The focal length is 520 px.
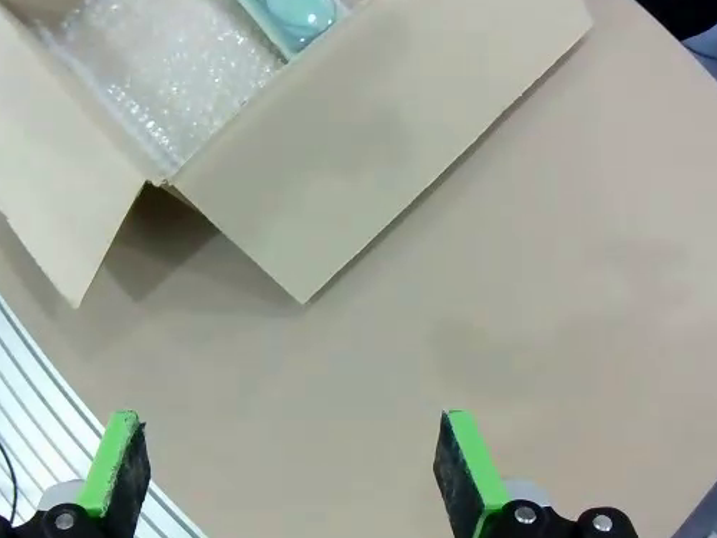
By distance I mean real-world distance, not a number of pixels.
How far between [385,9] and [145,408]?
0.33 m

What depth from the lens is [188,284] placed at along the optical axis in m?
0.38

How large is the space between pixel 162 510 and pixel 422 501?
317 mm

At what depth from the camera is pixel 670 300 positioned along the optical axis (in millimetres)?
367

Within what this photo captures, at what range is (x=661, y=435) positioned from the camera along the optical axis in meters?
0.36

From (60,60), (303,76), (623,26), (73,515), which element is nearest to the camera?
(73,515)

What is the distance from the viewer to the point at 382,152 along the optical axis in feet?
1.11

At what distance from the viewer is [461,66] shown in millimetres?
339

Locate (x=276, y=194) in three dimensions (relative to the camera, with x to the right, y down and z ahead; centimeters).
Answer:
(-5.1, -4.6, 31.7)

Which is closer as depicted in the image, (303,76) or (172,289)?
(303,76)

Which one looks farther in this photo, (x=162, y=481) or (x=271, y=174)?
(x=162, y=481)

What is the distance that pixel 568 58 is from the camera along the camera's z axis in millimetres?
389

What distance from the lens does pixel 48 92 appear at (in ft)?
0.95

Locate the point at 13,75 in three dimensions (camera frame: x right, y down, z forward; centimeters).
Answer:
(-24.6, -14.4, 29.9)

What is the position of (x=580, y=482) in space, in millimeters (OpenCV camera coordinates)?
(175, 163, 355)

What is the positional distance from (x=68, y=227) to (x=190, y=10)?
0.718 feet

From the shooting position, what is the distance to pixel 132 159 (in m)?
0.28

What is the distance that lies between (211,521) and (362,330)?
191 mm

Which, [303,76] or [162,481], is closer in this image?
[303,76]

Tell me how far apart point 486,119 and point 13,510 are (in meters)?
0.69

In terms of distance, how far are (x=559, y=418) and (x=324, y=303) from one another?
197 millimetres

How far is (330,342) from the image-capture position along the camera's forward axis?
0.37m

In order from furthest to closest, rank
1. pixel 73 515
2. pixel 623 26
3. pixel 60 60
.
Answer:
pixel 623 26, pixel 60 60, pixel 73 515
